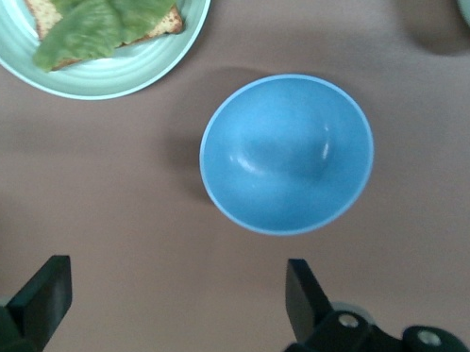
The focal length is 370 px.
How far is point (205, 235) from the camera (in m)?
0.373
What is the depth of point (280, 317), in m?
0.405
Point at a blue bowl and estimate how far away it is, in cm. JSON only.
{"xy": [286, 154], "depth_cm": 33.3}
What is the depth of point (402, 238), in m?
0.371
